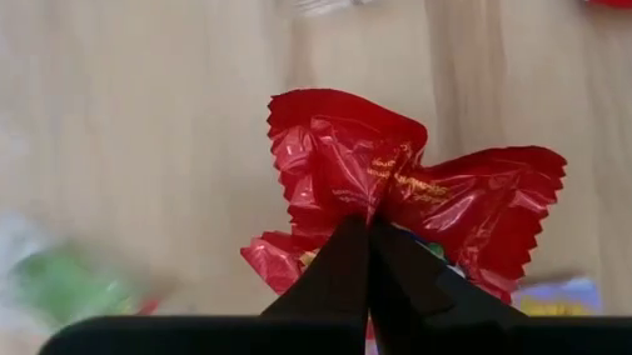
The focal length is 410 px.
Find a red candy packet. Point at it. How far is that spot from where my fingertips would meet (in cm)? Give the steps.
Where the fingertips would meet: pixel (371, 234), depth ~ 11.0 cm
Red candy packet: pixel (471, 203), depth ~ 10.0 cm
Ahead = object depth - fingertip depth = 10.0 - 11.0 = -1.0 cm
Right of the fingertips ~ 2.4 cm
Down from the fingertips ~ -0.9 cm
Total distance = sqrt(ahead**2 + right**2 + down**2) = sqrt((-1.0)**2 + 2.4**2 + (-0.9)**2) = 2.8 cm
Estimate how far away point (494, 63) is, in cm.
12.6
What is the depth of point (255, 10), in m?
0.132
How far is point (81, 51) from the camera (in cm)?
13.8
